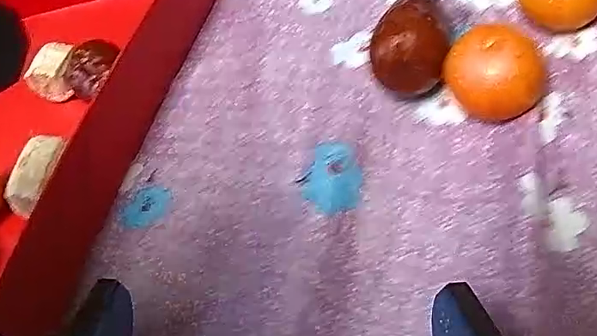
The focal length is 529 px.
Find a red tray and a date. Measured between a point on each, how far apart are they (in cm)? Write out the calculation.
Red tray: pixel (152, 38), depth ≈ 24.3 cm
Date: pixel (407, 44), depth ≈ 17.2 cm
Difference in the image plane ≈ 10.5 cm
Depth difference = 24.3 - 17.2 = 7.1 cm
Total distance = sqrt(difference in the image plane^2 + depth difference^2) = sqrt(10.5^2 + 7.1^2) = 12.7 cm
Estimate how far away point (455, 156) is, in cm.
16.5
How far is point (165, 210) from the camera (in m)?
0.204
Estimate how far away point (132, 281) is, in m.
0.188
